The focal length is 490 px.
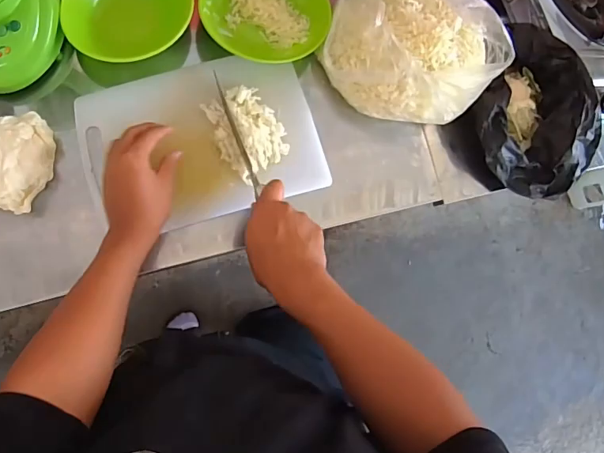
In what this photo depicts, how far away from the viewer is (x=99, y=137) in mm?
580

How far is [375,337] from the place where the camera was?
0.443 meters

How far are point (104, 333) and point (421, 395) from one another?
0.980 ft

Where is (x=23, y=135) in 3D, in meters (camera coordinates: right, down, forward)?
(-0.335, -0.119, 0.517)

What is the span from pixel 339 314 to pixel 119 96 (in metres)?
0.392

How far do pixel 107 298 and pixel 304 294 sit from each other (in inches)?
7.70

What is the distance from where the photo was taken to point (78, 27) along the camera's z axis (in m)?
0.554

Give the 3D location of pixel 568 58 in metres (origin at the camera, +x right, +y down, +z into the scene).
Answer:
(0.414, -0.257, 0.627)

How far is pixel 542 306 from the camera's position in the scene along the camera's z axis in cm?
160.1

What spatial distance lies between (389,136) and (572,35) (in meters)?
0.395

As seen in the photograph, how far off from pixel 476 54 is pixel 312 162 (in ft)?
0.903

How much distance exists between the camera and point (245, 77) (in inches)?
24.80

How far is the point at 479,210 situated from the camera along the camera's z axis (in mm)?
1581

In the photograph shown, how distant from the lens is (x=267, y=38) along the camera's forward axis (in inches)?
25.01

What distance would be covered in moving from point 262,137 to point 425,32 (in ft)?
0.835

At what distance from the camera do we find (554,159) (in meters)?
0.666

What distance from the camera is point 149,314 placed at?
1.267 metres

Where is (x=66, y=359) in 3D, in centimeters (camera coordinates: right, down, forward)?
(-20.3, 11.5, 37.6)
